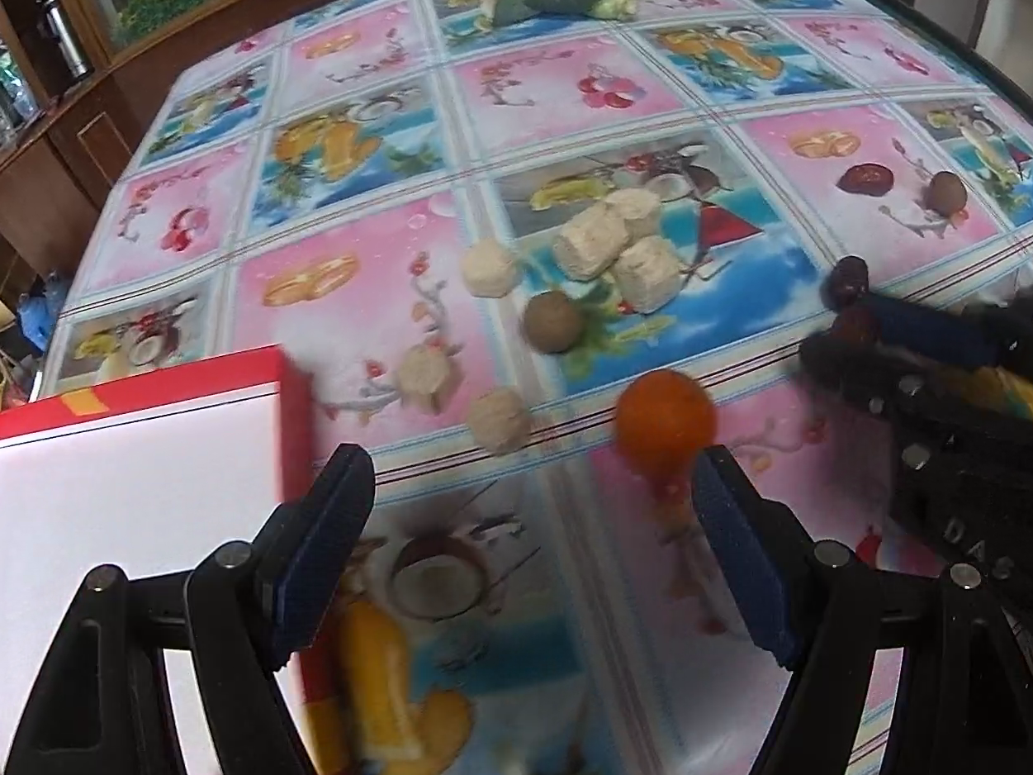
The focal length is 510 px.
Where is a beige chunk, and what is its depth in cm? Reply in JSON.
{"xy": [586, 245], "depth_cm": 19.4}
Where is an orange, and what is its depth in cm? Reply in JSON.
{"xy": [664, 420], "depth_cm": 14.1}
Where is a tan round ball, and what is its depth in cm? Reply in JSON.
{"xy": [554, 324], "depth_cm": 17.9}
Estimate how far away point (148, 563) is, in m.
0.142
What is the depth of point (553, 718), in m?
0.115
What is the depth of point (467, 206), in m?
0.243
